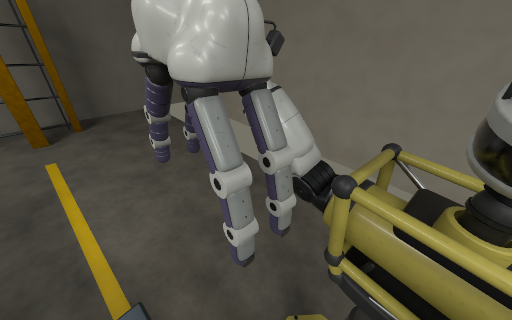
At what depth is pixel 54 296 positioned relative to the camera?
132.4 centimetres

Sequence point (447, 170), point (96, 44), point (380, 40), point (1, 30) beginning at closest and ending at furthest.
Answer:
point (447, 170) → point (380, 40) → point (1, 30) → point (96, 44)

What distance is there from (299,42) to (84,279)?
11.494ft

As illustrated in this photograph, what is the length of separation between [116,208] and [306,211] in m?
2.02

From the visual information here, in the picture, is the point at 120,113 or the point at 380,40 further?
the point at 120,113

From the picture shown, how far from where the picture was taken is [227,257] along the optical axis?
1650 mm

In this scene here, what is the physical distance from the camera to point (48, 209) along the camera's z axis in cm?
192.6

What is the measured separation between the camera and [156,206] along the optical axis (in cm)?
206.5

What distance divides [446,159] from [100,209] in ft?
12.54

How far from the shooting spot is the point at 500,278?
272 mm

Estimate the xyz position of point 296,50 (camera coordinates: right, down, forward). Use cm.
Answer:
(60.5, -163.6, 288.7)

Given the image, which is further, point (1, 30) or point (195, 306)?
point (1, 30)

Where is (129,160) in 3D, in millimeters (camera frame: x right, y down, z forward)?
(-1793, 7, 2738)

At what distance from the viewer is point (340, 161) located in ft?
10.06

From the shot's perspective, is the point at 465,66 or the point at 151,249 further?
the point at 465,66

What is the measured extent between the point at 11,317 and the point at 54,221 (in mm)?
813

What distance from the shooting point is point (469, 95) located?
1930 mm

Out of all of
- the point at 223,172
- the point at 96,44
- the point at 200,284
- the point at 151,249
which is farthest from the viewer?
the point at 96,44

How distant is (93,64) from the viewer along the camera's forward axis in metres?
3.56

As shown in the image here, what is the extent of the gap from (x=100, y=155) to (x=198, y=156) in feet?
4.50

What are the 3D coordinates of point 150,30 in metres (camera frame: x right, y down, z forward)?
(-0.082, -0.100, 0.150)

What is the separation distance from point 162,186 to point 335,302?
207.6 cm

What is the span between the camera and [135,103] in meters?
4.34
